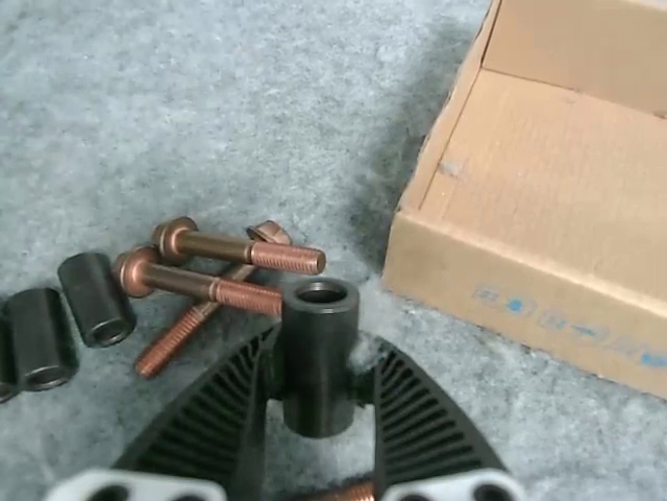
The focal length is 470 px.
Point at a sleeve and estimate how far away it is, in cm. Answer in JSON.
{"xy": [318, 338], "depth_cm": 11.2}
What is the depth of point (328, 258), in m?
0.20
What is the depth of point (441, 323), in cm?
18.1
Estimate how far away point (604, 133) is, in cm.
23.2
